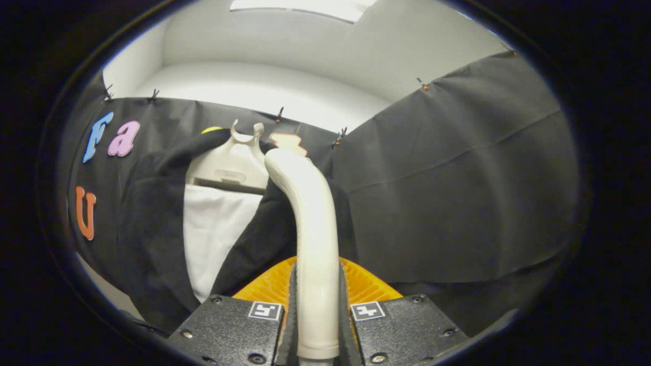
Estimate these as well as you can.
What's the camera depth reading for the spot at pixel (284, 243) in cm? No need to be exact. Tell me briefly. -> About 20 cm.
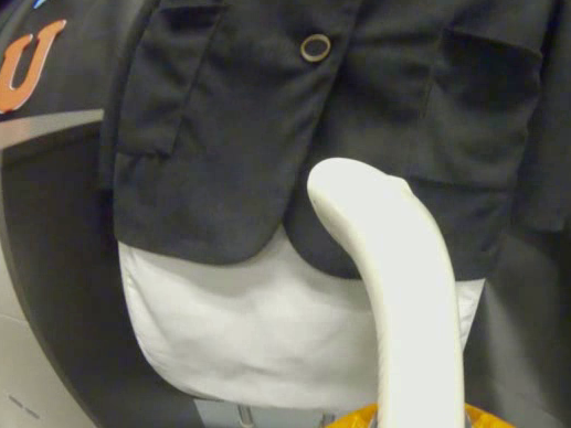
What's the camera depth reading for the spot at pixel (515, 20) in cm? No need to be exact. Tell me briefly. -> About 15 cm.
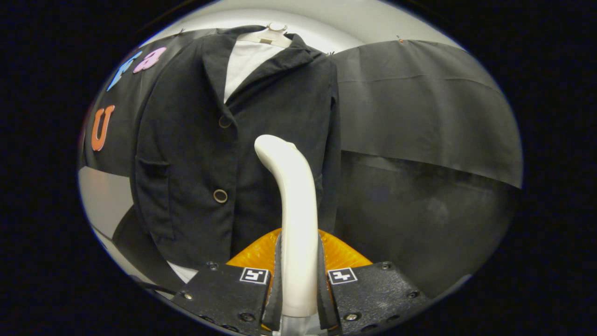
What's the camera depth reading for the spot at pixel (422, 196) in cm? No need to be exact. Tell me briefly. -> About 35 cm.
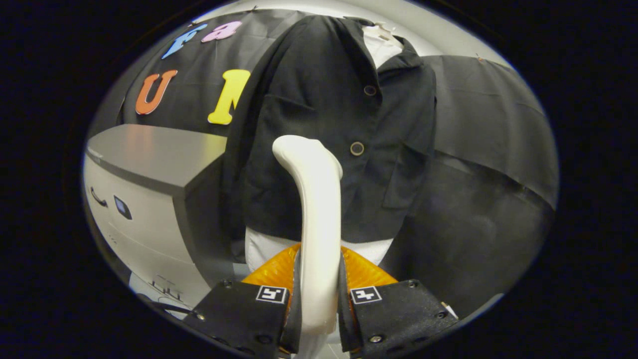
What's the camera depth reading for the spot at pixel (376, 136) in cm? No need to be exact. Tell me briefly. -> About 26 cm.
